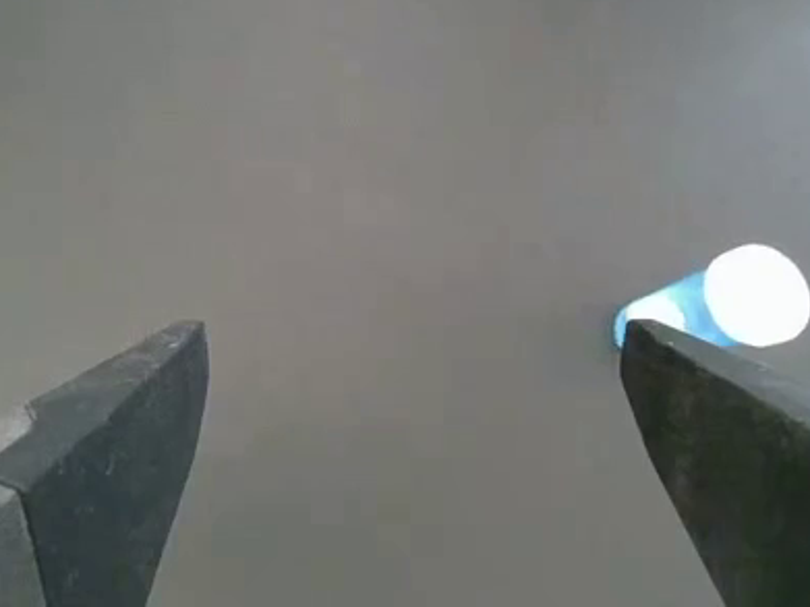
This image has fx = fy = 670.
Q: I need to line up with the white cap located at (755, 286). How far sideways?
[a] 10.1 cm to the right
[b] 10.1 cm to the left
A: a
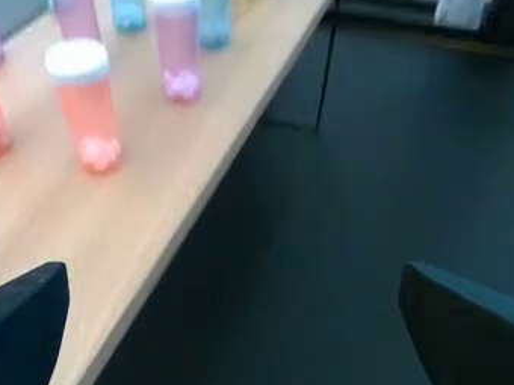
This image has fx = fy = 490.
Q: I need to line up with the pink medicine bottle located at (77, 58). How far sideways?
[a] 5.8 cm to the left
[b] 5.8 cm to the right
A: a
